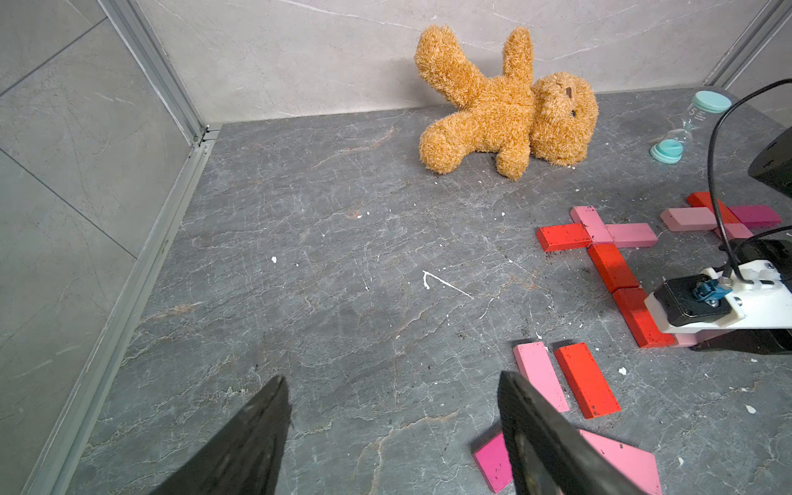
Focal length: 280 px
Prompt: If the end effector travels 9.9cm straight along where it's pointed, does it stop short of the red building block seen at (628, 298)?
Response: Yep

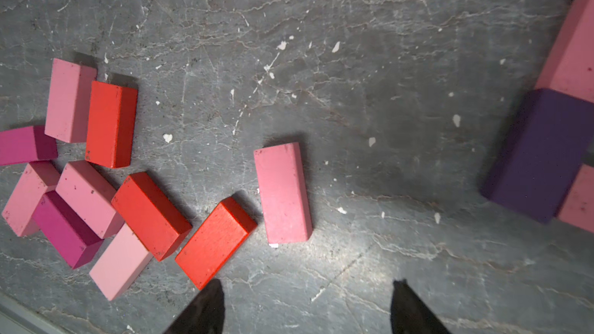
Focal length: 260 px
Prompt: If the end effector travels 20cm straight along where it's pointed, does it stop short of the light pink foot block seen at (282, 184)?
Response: Nope

